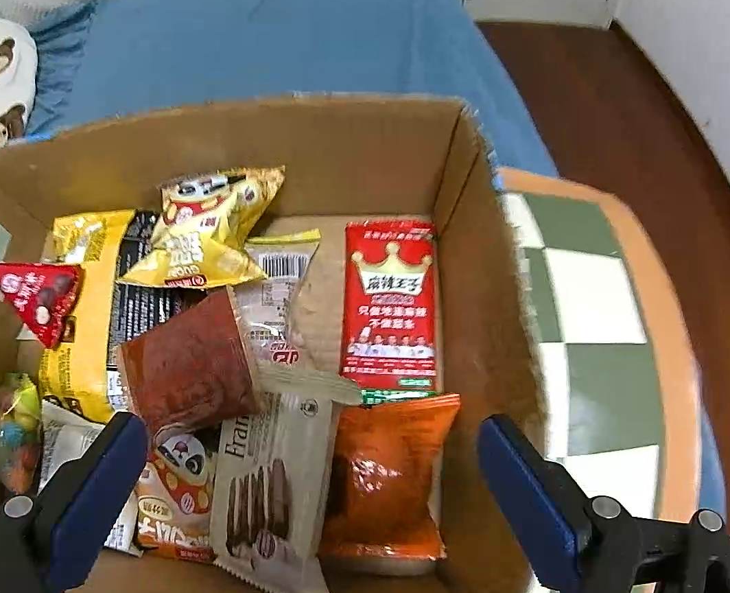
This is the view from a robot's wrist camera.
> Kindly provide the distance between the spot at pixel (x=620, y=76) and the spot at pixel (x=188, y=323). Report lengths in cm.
approximately 195.1 centimetres
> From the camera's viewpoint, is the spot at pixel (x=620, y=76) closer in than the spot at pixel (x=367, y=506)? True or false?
false
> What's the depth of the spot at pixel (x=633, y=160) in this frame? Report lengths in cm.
approximately 121.9 centimetres
